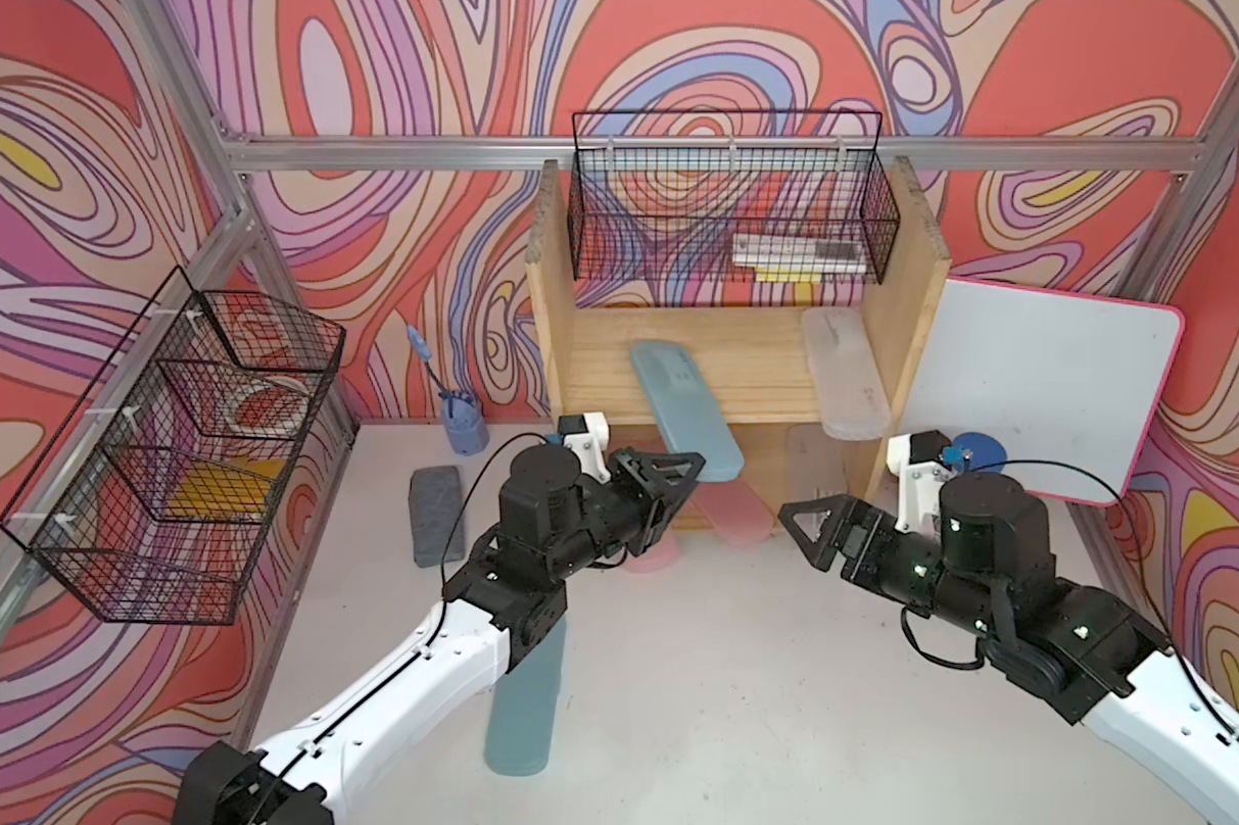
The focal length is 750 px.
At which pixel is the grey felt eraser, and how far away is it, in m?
(435, 490), 1.105 m
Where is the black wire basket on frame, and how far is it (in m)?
(154, 502), 0.750 m
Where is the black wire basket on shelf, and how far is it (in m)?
(732, 194), 0.982 m
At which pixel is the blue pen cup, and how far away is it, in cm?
(466, 415), 112.7 cm
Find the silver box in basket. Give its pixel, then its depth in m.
(773, 255), 0.833 m
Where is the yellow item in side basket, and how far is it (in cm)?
(239, 487), 72.6 cm
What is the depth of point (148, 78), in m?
0.81
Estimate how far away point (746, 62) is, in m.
0.87
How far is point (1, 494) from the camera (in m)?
0.61
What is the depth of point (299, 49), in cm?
84.1
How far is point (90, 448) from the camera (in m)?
0.68
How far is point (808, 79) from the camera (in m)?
0.88
